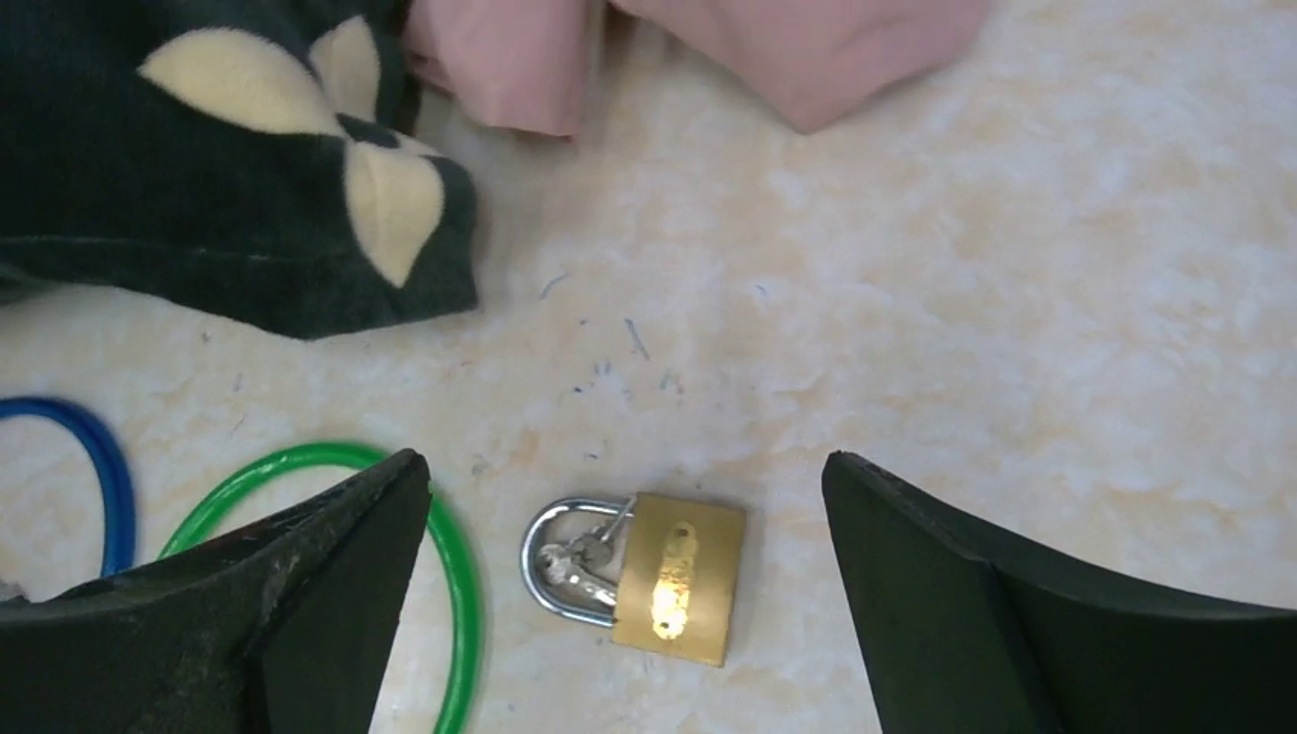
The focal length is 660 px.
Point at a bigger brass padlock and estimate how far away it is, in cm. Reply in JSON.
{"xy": [664, 607], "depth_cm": 28.3}
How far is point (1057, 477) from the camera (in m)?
0.286
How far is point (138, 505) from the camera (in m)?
0.357
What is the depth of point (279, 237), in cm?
26.4
